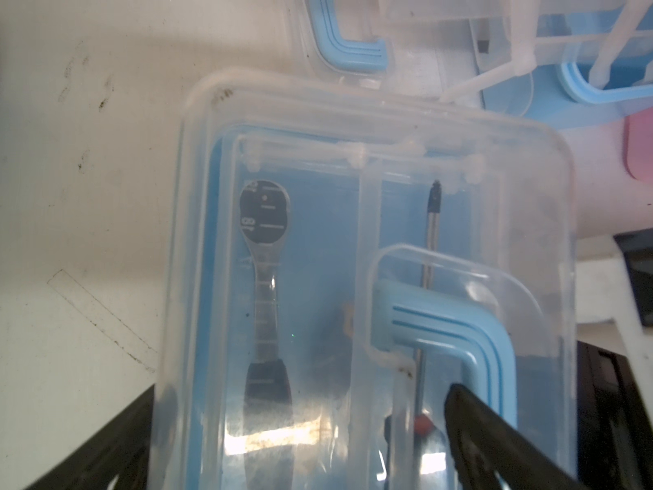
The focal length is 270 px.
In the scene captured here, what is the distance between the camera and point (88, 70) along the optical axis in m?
0.181

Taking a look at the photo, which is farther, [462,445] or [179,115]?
[179,115]

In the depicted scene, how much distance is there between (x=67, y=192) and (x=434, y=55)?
0.305 m

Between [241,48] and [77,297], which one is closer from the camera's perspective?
[77,297]

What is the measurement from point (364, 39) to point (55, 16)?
226 mm

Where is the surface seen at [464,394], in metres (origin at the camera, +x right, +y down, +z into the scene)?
(0.043, 0.044, 0.089)

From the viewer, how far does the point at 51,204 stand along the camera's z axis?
0.172 metres

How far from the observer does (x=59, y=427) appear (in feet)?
0.543

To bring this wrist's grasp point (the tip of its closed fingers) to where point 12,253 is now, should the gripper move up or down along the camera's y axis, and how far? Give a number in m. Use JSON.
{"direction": "up", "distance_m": 0.045}

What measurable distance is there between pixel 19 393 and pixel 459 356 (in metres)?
0.256

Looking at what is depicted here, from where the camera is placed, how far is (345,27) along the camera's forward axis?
226 millimetres

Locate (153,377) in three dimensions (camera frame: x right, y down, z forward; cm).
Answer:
(-11.9, 8.5, 18.0)

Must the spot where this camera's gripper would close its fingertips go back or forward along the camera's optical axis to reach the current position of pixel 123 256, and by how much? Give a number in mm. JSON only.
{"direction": "forward", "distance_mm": 85}

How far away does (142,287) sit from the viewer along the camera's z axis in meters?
0.182

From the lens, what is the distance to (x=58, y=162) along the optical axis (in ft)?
0.571

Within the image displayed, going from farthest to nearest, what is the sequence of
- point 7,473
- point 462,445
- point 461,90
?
point 461,90, point 7,473, point 462,445

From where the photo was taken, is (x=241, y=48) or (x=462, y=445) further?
(x=241, y=48)

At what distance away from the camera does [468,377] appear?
10.4cm

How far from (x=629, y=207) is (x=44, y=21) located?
520 millimetres

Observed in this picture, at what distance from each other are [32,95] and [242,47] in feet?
0.483

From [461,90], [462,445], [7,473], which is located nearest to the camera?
[462,445]

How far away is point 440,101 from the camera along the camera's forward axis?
0.790 feet

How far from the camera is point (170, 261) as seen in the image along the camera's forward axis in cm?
18.5

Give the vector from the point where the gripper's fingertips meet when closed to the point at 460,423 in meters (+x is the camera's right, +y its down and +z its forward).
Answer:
(0.047, 0.002, -0.007)

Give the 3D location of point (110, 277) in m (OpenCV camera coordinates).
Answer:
(-0.148, 0.021, 0.178)

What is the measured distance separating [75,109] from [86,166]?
0.127 feet

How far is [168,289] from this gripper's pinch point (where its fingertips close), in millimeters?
136
